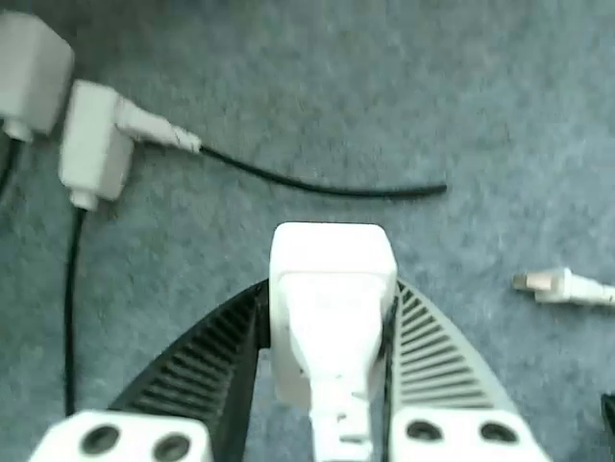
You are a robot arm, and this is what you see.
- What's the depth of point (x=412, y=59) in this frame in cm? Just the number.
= 23
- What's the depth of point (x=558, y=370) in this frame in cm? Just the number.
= 21
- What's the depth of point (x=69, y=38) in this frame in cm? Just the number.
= 24
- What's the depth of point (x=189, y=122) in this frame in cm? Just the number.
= 23
